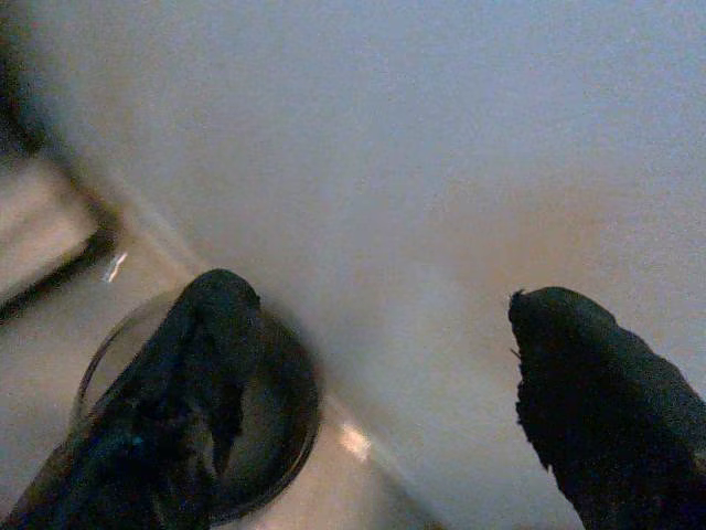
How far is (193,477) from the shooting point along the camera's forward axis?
6.6cm

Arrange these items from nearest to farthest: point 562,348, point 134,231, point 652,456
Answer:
point 652,456 < point 562,348 < point 134,231

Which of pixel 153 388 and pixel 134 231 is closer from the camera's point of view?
pixel 153 388

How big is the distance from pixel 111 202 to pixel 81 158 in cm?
9.7

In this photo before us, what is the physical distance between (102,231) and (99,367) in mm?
404

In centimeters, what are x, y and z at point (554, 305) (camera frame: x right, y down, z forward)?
(4.0, 0.8, 8.7)

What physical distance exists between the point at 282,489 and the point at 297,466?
1.28 inches

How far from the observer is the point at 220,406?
0.075 m

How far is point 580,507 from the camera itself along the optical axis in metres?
0.078

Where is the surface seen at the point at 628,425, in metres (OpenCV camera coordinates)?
(0.041, 0.024, 0.065)

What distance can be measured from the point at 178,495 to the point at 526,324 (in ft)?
0.237

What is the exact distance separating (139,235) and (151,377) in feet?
2.756

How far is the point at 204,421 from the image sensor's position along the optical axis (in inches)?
2.76

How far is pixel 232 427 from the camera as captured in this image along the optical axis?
0.076m

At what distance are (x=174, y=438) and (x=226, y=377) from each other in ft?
0.052

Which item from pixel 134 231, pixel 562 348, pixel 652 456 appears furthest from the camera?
pixel 134 231

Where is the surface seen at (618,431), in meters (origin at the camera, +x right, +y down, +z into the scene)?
(0.040, 0.025, 0.067)

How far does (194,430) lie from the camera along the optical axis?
68mm

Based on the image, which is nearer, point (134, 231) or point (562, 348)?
point (562, 348)

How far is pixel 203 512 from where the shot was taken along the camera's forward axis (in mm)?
67

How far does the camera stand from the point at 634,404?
0.065m

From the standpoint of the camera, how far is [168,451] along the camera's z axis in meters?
0.063
